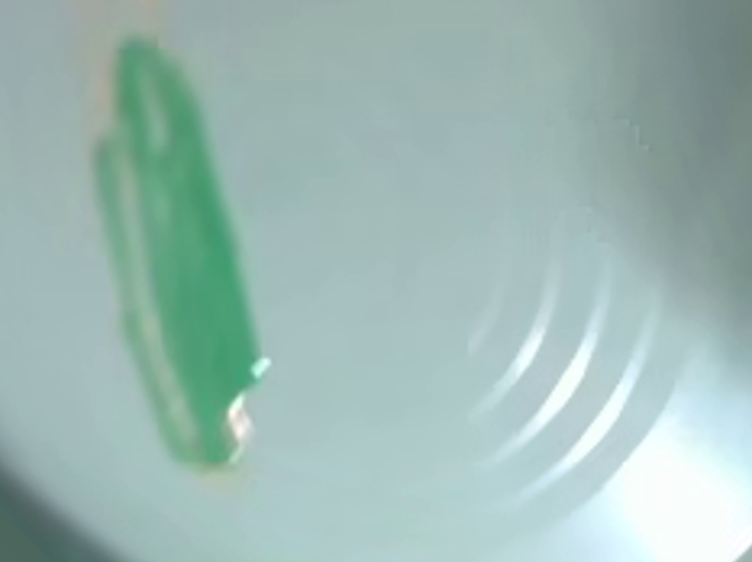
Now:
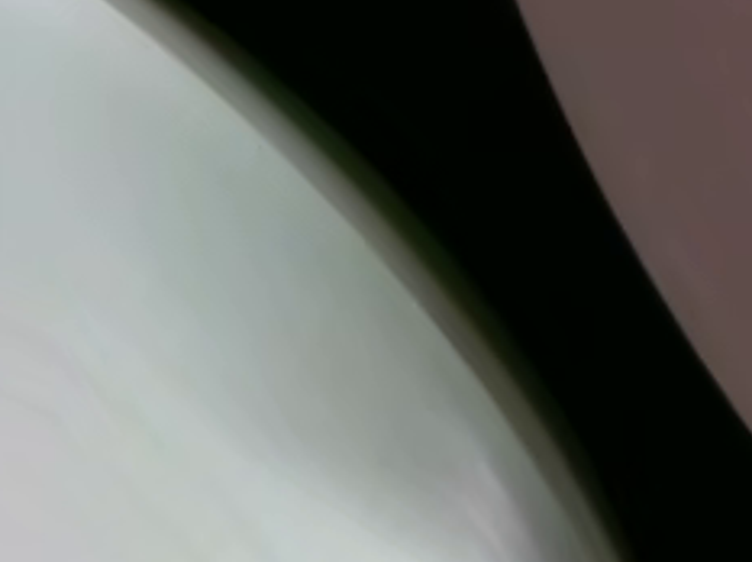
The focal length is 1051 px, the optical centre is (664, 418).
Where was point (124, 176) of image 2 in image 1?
out of view
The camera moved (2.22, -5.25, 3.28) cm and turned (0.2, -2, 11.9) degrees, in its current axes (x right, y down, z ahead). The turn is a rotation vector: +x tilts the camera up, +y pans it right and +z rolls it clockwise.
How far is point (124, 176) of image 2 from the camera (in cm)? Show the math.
Match in image 1: out of view, so can't triangulate
Estimated depth ≈ 8.9 cm
